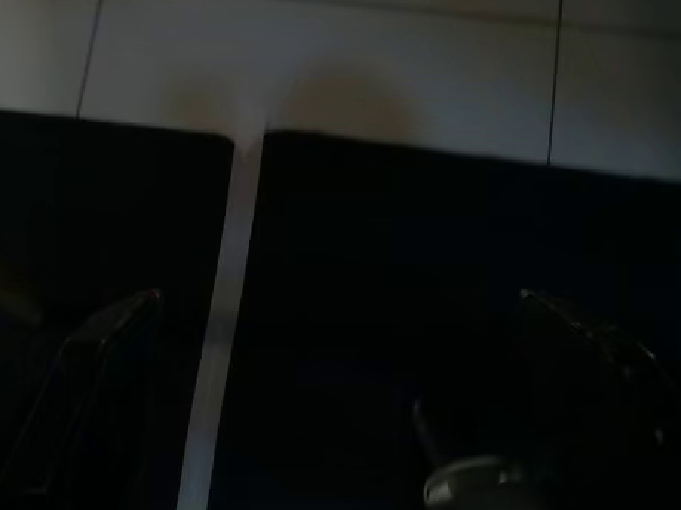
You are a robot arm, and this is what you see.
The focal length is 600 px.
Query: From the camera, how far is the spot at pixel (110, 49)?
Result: 25.2 inches.
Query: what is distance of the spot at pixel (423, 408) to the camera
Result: 23.2 inches.
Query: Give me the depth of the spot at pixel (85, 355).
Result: 3.2 inches.
